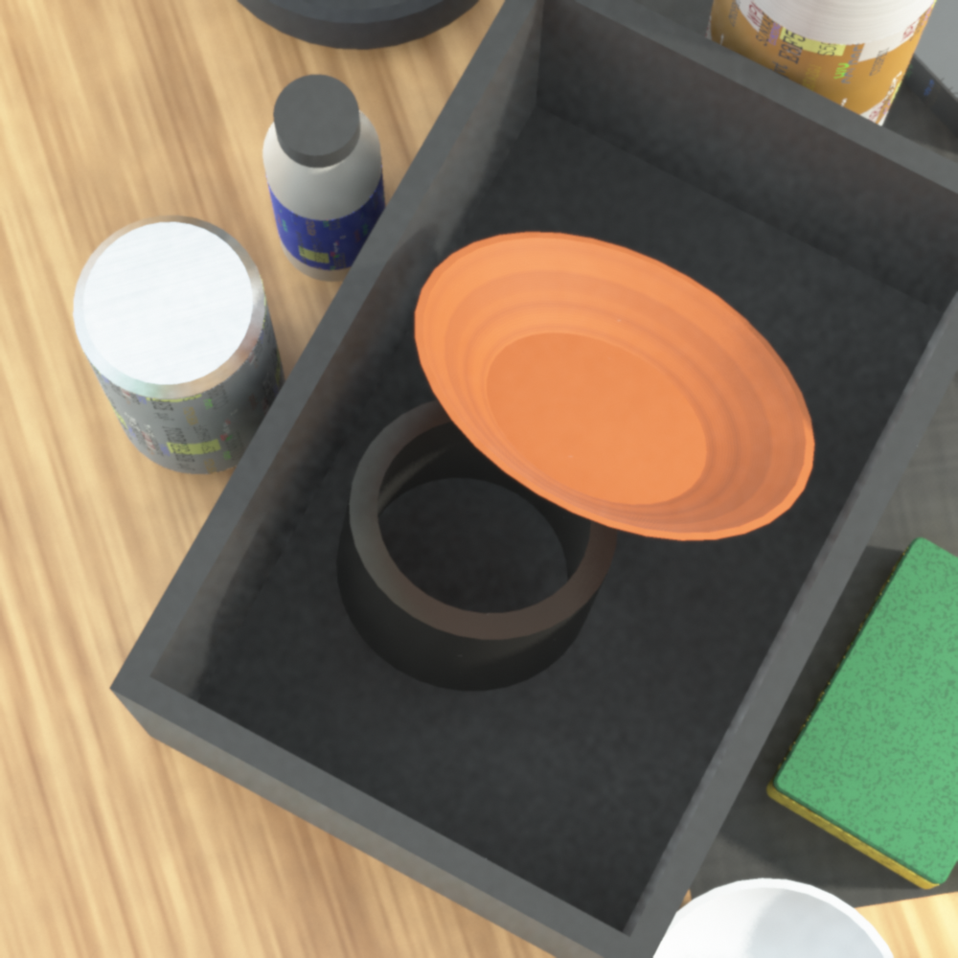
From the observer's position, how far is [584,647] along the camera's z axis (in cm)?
100.7

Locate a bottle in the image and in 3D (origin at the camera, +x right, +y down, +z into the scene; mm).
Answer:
[323, 175], at (-55, -107, 941)

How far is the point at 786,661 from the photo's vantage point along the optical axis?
0.89m

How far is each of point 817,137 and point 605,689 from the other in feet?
0.73

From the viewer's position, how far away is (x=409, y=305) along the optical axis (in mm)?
1008

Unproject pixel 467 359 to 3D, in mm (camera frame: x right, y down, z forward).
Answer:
(-4, -40, 902)

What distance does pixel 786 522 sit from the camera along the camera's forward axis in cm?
101.9

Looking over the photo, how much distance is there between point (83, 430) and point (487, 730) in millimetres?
195

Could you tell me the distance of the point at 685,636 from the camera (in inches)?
39.70

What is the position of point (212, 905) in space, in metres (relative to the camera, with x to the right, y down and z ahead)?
(-0.099, 0.158, 0.987)

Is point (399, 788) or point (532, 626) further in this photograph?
point (399, 788)

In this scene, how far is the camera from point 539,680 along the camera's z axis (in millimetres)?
1004

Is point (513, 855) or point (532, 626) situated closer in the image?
point (532, 626)

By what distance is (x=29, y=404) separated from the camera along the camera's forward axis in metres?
1.03

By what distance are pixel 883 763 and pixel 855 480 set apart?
0.12 m

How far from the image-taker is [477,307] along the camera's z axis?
91.8 centimetres

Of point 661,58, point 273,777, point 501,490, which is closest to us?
point 273,777

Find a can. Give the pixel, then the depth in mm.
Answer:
(180, 340), 910 mm

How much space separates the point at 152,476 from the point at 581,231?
0.633ft
